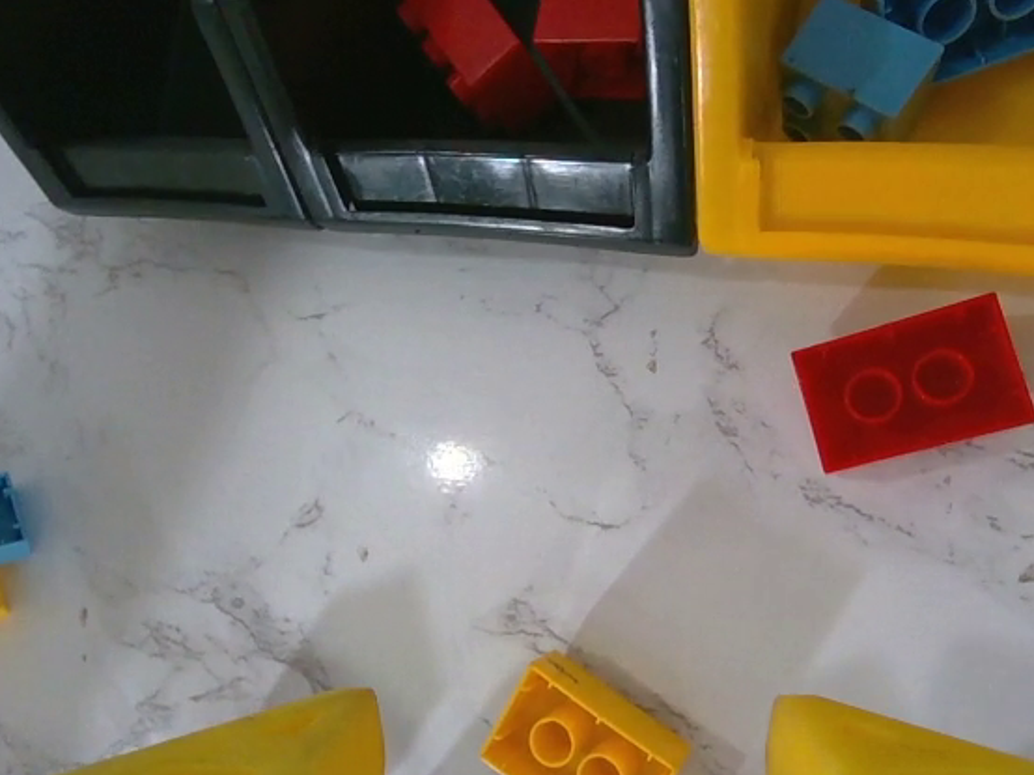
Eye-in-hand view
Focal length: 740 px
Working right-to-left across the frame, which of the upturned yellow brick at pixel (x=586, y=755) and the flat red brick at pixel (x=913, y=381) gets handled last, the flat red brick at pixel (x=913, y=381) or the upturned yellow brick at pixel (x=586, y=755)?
the upturned yellow brick
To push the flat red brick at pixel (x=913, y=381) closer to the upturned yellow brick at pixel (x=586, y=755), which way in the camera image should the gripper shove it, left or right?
left
